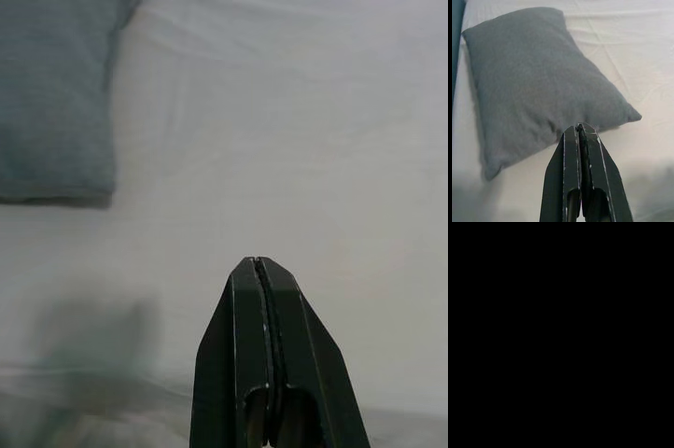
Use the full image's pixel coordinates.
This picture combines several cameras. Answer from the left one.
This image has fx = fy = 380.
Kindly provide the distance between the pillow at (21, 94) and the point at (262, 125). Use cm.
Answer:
22.0 cm
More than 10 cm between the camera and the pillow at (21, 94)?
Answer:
yes
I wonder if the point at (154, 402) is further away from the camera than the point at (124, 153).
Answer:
no
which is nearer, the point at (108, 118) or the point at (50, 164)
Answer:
the point at (50, 164)
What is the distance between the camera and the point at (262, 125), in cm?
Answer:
38.1 cm
